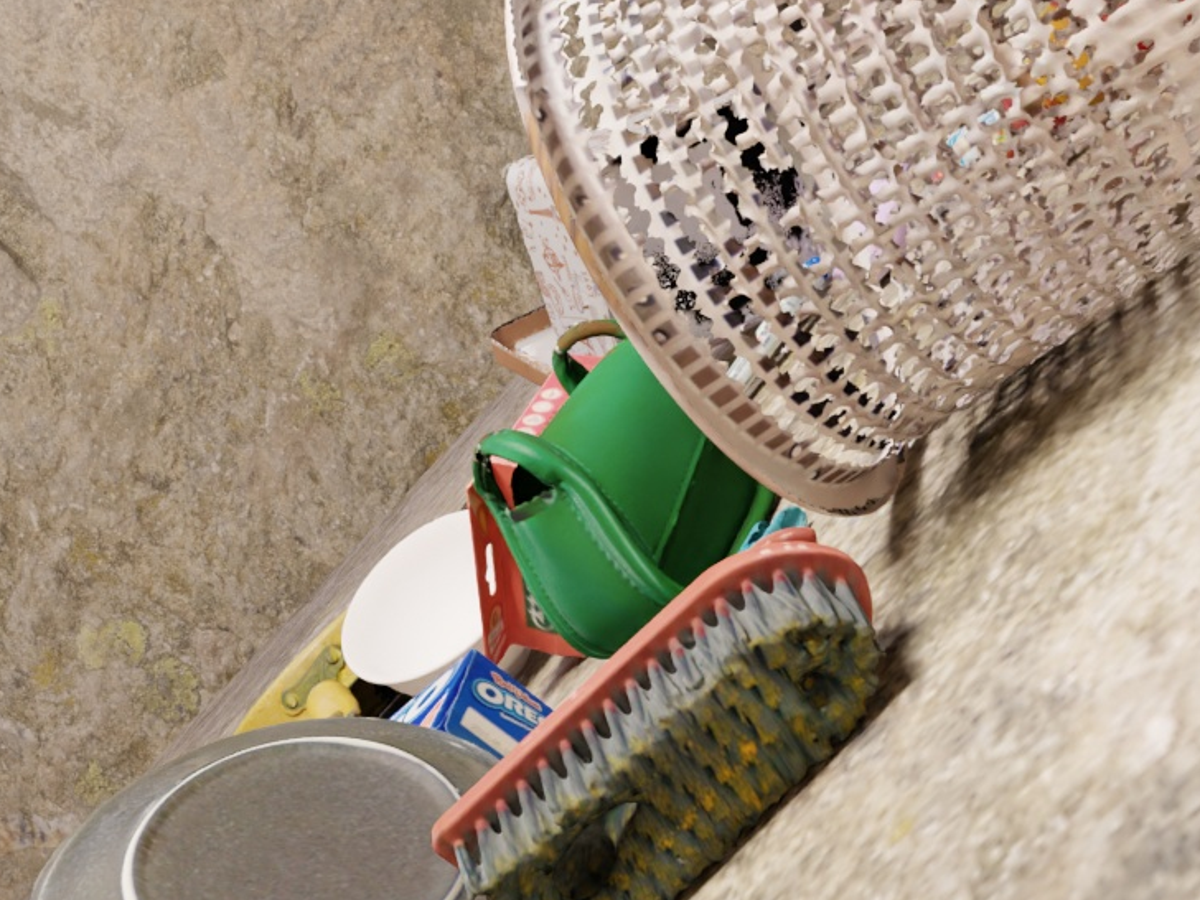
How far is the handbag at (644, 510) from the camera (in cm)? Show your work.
Edges: (560, 339), (752, 543)
Real size ≈ 11.8 cm
Apparent size = √((752 - 560)² + (543 - 339)²) = 280 px
Focal length ≈ 1510 px
Distance from the camera = focal length × real size / apparent size = 1510 × 11.8 / 280 = 63.6 cm
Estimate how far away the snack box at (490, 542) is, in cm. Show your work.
Edges: (547, 377), (562, 658)
Real size ≈ 13.7 cm
Apparent size = √((562 - 547)² + (658 - 377)²) = 281 px
Distance from the camera = focal length × real size / apparent size = 1510 × 13.7 / 281 = 73.6 cm
